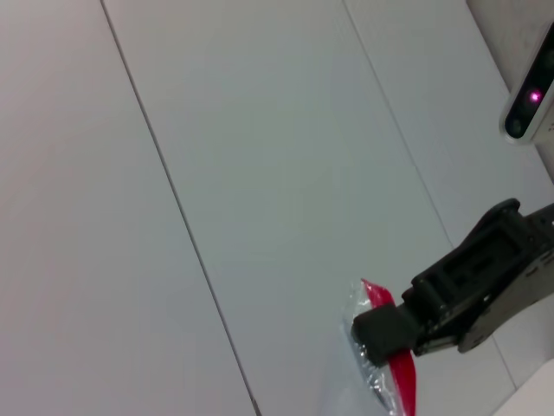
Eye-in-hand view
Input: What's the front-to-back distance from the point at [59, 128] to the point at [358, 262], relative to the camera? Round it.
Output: Subtracting the depth of the point at [59, 128] from that of the point at [358, 262] gives 15 cm.
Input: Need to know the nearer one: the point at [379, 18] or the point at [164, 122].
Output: Of the two, the point at [379, 18] and the point at [164, 122], the one nearest the camera is the point at [164, 122].
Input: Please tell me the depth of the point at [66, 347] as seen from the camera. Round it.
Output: The point at [66, 347] appears at a camera distance of 36 cm.
